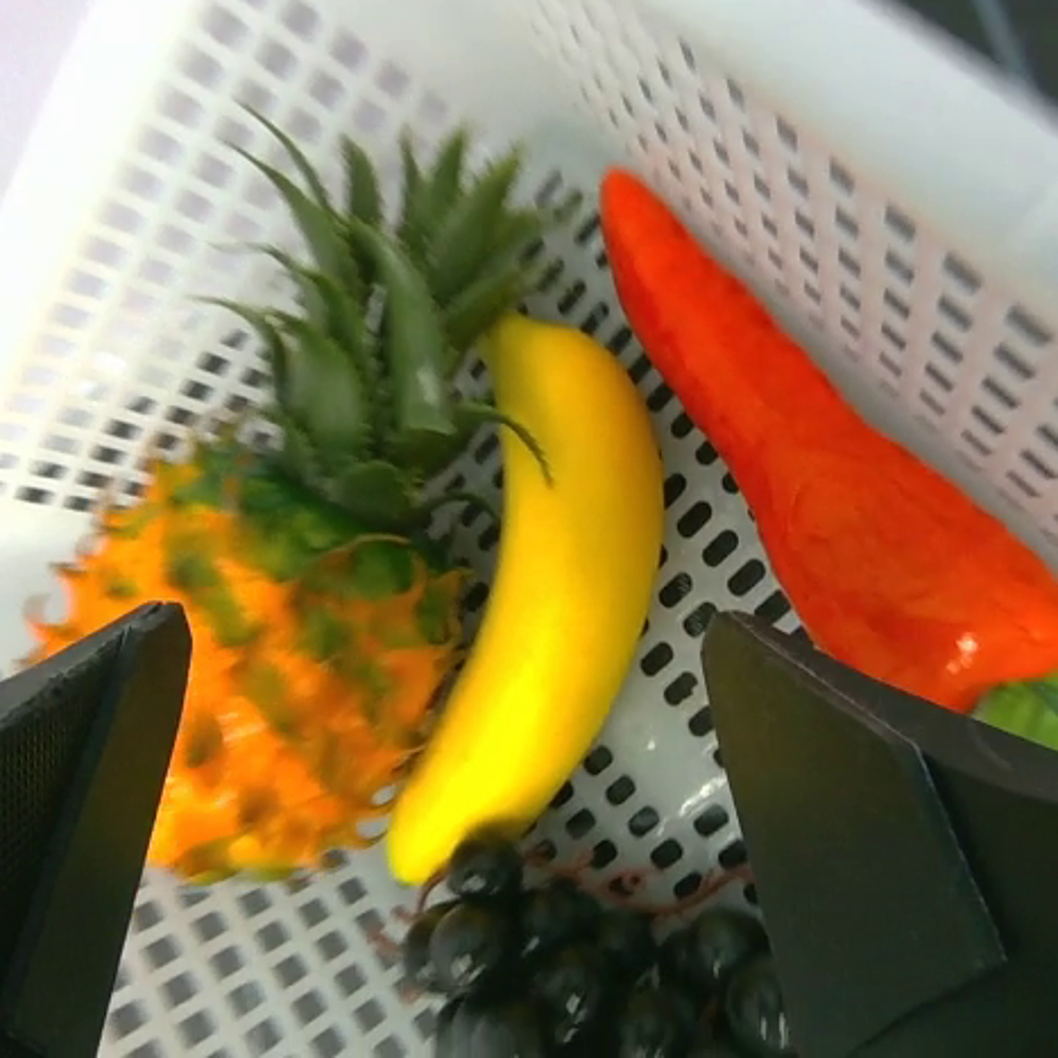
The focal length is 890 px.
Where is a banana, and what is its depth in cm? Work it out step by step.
Position in the image: (533, 696)
Endpoints: (496, 826), (593, 340)
Apparent span = √((593 - 496)² + (826 - 340)²) = 496 px
Real span ≈ 12.1 cm
Depth = focal length · real span / apparent span = 890 · 12.1 / 496 = 21.7 cm
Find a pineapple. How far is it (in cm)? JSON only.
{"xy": [306, 572], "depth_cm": 19.4}
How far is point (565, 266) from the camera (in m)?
0.242
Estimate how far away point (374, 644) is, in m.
0.202
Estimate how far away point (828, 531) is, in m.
0.169
